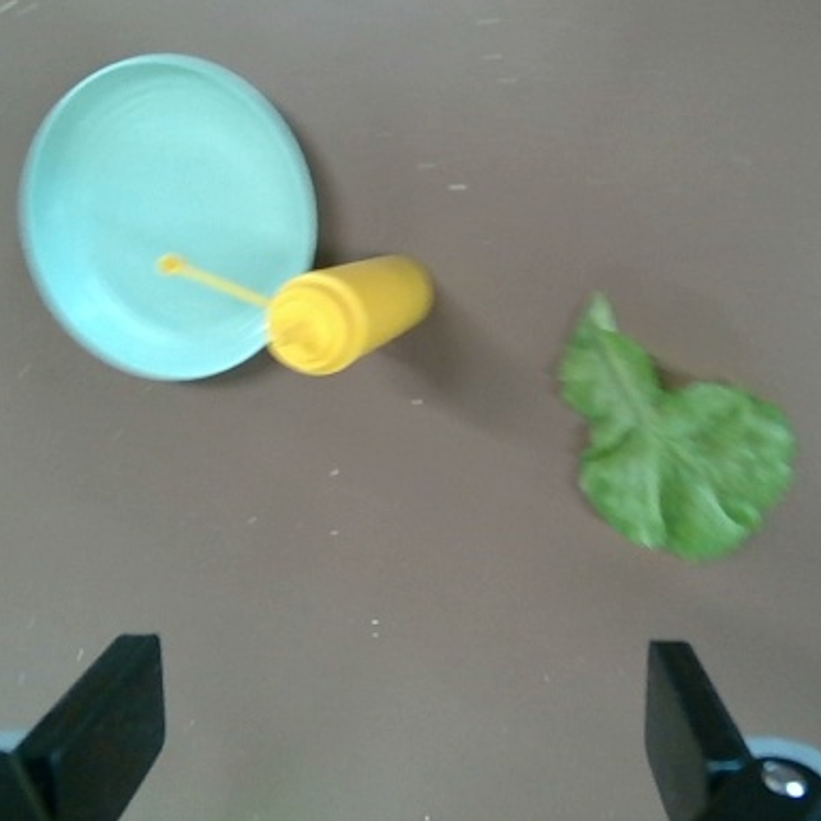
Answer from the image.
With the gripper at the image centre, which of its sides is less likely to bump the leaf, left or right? Left.
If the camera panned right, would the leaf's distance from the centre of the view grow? No.
